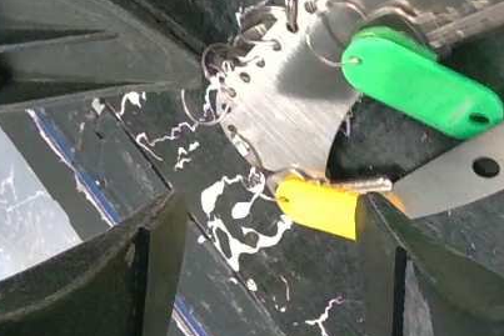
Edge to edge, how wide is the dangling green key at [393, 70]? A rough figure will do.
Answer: Looks like 2 cm.
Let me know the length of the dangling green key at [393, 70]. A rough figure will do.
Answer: I make the dangling green key at [393, 70] about 5 cm.
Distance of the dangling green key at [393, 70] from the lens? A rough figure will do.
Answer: 16 cm.
